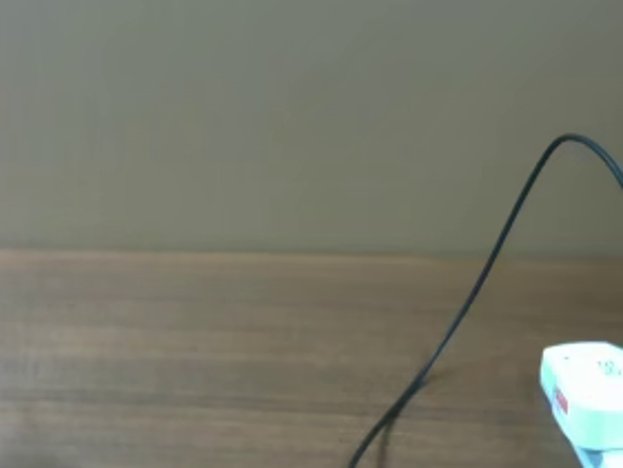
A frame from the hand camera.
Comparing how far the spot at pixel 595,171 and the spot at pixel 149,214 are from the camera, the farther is the spot at pixel 149,214.
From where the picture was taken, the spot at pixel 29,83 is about 64.6 centimetres away.
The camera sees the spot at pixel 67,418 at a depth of 44.5 centimetres.
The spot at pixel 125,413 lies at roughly 44.5 centimetres from the camera.
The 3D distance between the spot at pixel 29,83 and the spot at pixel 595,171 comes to 48.2 centimetres.
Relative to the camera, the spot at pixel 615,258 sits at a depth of 60.5 centimetres.
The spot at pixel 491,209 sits 61.5 centimetres from the camera.
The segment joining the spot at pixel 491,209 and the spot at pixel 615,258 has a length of 11.8 centimetres.
